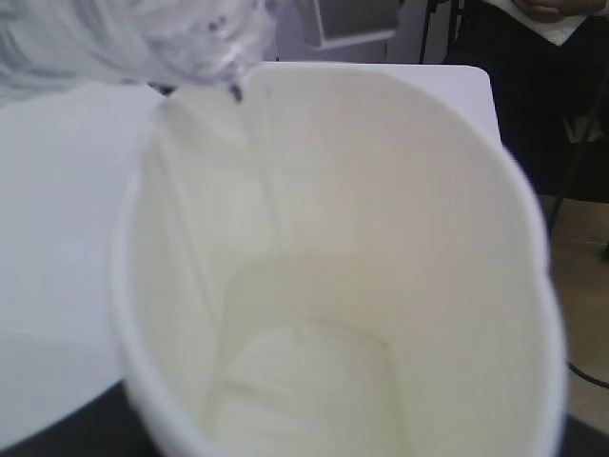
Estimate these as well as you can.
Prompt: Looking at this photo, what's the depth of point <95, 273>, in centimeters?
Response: Roughly 36.7 centimeters from the viewpoint.

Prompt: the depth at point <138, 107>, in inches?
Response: Somewhere near 23.1 inches.

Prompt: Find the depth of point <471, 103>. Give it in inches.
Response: 21.1 inches.

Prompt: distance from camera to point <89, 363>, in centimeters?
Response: The camera is 30.6 centimeters from point <89, 363>.

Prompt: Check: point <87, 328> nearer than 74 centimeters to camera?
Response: yep

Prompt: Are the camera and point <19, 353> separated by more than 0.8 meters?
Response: nope

